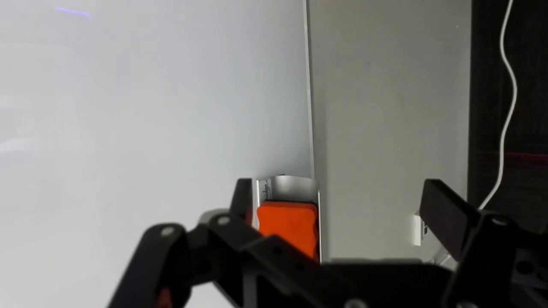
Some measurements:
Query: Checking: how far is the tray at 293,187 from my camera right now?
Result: approx. 32.4 cm
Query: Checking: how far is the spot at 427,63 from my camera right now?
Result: approx. 72.4 cm
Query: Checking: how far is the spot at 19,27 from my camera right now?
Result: approx. 18.6 cm
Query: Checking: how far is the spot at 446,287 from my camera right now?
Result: approx. 7.6 cm
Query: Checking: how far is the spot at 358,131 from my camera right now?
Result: approx. 50.1 cm
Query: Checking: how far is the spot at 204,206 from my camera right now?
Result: approx. 28.7 cm
